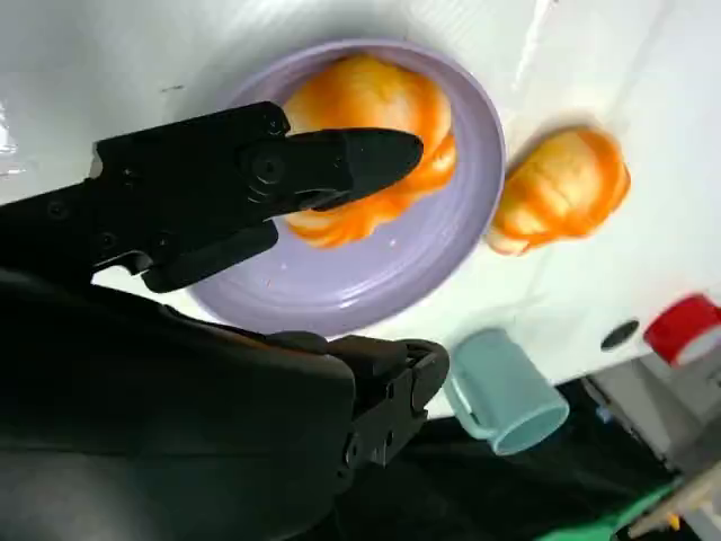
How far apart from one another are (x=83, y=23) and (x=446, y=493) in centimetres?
83.4

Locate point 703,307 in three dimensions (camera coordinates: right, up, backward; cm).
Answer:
(42.4, -4.0, -54.1)

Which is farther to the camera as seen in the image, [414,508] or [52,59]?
[414,508]

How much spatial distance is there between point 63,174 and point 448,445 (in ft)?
2.678

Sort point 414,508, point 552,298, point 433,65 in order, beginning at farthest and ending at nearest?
1. point 414,508
2. point 552,298
3. point 433,65

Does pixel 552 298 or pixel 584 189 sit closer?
pixel 584 189

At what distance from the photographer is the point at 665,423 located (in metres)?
1.597

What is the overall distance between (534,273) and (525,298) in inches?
1.27

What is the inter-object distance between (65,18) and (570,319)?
1.588 ft

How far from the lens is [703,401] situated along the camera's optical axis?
1531mm

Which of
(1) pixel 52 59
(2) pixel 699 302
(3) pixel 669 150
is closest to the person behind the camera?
(1) pixel 52 59

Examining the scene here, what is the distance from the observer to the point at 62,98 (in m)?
0.181

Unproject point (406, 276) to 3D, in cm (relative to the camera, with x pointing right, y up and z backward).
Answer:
(3.2, -0.1, -31.7)

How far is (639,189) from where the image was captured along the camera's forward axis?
366 millimetres

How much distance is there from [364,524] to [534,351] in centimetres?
45.3

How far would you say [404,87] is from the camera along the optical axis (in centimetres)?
19.8

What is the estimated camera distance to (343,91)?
0.190 meters

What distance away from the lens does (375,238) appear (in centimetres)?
29.4

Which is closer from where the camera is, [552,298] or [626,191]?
[626,191]

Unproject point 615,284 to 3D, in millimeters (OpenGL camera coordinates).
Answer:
(268, -10, -462)

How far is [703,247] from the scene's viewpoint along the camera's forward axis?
477 mm

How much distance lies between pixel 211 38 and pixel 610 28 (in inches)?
8.79

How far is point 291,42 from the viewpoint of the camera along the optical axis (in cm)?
19.8
